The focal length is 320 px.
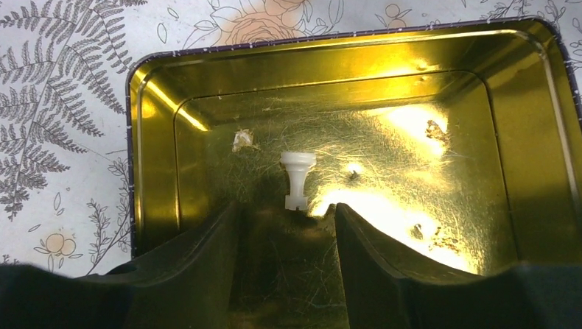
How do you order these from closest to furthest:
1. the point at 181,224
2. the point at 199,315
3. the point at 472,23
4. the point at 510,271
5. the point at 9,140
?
the point at 510,271
the point at 199,315
the point at 472,23
the point at 181,224
the point at 9,140

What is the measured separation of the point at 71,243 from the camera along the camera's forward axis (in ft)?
0.547

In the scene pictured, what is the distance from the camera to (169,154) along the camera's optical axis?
0.143 meters

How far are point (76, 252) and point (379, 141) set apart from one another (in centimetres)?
17.0

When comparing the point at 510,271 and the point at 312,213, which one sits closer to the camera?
the point at 510,271

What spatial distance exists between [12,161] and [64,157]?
0.029 m

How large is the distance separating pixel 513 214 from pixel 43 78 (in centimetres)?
26.3

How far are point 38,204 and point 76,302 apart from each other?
17.0 cm

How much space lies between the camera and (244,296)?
0.158 meters

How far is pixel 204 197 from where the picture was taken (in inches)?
6.40

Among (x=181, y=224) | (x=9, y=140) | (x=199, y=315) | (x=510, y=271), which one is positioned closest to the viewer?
(x=510, y=271)

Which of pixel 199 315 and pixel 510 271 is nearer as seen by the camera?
pixel 510 271

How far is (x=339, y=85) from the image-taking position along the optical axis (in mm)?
164

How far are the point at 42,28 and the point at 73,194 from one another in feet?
0.326

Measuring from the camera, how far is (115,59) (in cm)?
18.0

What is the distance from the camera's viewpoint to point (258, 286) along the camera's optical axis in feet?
0.520

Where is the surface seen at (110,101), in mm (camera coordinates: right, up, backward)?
(-101, 35, -177)

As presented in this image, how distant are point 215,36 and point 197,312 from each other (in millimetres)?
151

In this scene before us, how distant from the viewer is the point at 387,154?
0.164m

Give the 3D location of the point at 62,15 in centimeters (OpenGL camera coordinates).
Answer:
(-13.3, 8.7, -18.4)

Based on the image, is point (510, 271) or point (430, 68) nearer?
point (510, 271)

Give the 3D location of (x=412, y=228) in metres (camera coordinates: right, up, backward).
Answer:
(0.062, -0.033, -0.160)

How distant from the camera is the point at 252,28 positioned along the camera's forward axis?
181mm
